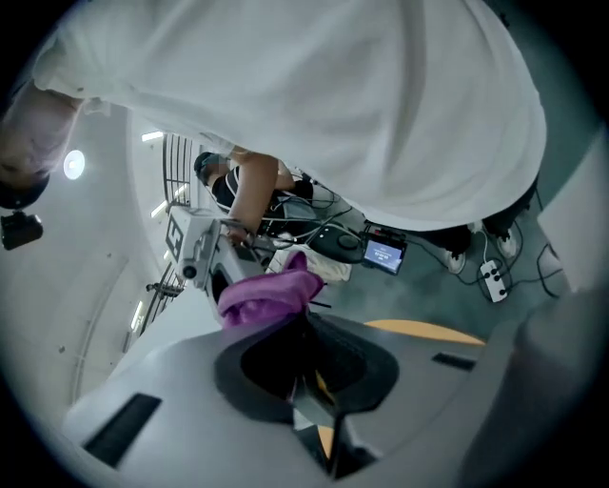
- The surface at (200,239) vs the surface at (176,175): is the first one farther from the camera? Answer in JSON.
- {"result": false}
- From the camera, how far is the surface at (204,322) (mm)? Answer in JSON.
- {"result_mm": 1829}
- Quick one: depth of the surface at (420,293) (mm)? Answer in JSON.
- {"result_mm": 937}
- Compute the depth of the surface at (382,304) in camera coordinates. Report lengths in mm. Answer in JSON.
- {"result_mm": 1207}
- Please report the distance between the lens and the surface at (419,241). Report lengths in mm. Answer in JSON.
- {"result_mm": 969}
